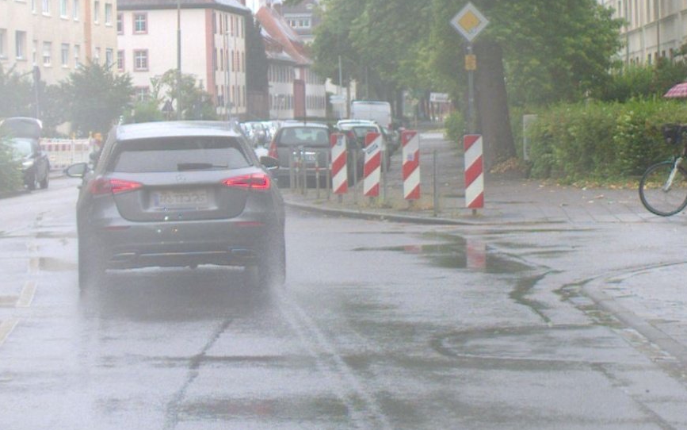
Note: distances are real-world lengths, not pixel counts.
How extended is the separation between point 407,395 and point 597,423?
21.5ft

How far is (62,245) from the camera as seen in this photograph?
72.6 feet

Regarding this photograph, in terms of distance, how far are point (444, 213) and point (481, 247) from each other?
9.46ft

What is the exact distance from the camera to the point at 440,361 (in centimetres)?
4633

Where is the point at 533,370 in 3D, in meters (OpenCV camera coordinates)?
(2.60, 2.11, 37.31)

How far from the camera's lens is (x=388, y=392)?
37454 millimetres

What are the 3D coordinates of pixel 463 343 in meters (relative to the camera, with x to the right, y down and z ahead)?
(1.77, 1.89, 40.22)

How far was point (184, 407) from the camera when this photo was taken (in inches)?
873

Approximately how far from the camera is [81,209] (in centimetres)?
2217

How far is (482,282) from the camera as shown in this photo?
37372 mm

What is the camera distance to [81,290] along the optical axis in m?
22.3

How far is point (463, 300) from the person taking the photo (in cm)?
3743

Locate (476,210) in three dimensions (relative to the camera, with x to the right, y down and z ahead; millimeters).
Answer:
(1830, -65, 37464)

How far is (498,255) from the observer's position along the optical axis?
37.6 m

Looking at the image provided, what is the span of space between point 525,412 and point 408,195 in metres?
6.61

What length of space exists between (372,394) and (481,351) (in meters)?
9.03
